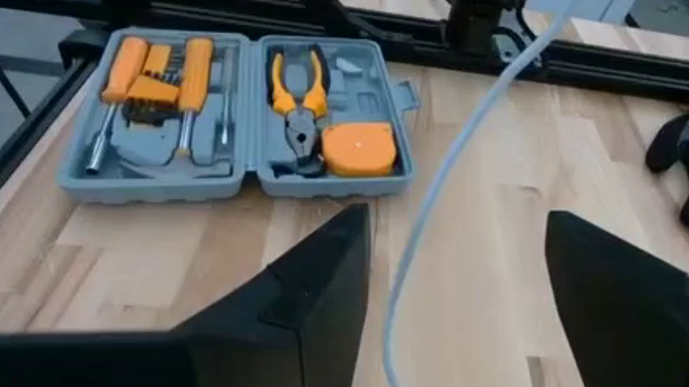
gap fingertips the grey plastic tool case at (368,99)	14 inches
